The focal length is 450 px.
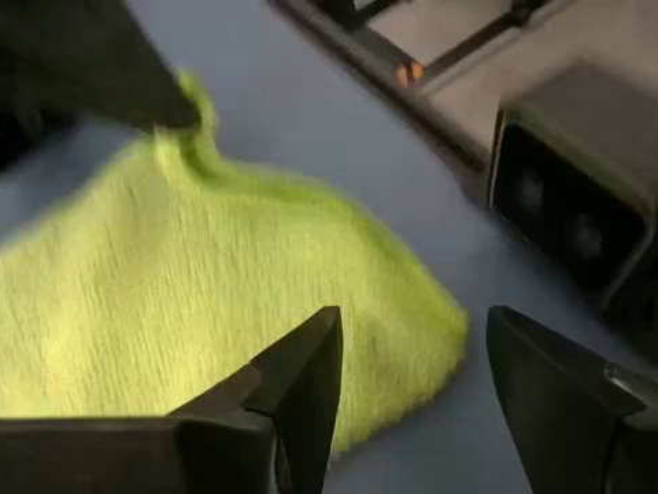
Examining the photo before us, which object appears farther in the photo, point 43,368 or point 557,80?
point 43,368

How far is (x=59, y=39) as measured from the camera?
0.16m

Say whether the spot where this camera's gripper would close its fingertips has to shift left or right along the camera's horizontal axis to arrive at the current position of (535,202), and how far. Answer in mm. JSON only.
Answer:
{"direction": "right", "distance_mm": 34}

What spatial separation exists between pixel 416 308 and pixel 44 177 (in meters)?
0.20

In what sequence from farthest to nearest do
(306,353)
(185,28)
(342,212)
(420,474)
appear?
1. (185,28)
2. (342,212)
3. (420,474)
4. (306,353)

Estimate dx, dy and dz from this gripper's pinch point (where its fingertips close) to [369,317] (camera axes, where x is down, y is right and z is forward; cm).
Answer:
(0.2, -0.8, 2.9)

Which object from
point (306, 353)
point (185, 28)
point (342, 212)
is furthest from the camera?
point (185, 28)

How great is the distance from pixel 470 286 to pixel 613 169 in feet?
0.20

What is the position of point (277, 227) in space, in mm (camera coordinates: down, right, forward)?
(-7, -19, 171)

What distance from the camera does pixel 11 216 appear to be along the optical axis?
0.740 ft

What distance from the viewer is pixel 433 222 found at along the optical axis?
0.507ft

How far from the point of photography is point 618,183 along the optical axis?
0.09 meters

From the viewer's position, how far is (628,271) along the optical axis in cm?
9.8

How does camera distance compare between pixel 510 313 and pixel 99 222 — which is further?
pixel 99 222

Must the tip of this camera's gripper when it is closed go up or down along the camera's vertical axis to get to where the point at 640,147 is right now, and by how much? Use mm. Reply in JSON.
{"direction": "up", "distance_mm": 41}

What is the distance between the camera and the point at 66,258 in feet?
0.63

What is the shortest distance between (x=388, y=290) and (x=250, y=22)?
8.09 inches

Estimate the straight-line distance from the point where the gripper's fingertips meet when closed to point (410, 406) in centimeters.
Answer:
2.9

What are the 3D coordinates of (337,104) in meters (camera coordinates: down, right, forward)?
(-0.065, 0.005, 0.204)

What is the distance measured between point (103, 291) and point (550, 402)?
0.527 ft

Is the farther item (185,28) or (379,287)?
(185,28)

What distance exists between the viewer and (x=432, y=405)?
0.398 ft

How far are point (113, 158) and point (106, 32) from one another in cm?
7.1

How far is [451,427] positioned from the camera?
0.12 metres

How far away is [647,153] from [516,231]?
48 mm

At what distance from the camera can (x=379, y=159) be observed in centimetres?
17.9

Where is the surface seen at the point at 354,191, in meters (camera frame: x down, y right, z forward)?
(-0.021, 0.010, 0.173)
